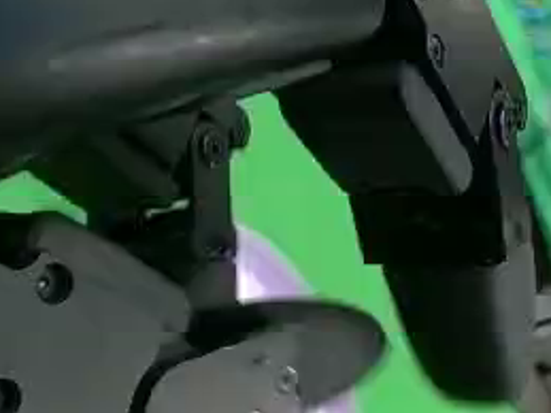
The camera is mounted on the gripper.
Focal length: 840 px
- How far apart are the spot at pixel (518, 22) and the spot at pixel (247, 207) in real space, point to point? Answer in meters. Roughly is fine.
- Around 0.61 m, point to point.
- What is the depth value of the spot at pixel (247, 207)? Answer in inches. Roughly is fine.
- 19 in, roughly.
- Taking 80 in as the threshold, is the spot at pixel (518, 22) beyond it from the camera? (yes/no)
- no
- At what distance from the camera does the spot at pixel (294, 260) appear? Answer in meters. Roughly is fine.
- It's about 0.51 m away.
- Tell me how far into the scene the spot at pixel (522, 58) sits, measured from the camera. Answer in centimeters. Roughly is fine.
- Depth: 94 cm.
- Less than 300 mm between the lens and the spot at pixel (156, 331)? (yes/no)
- yes
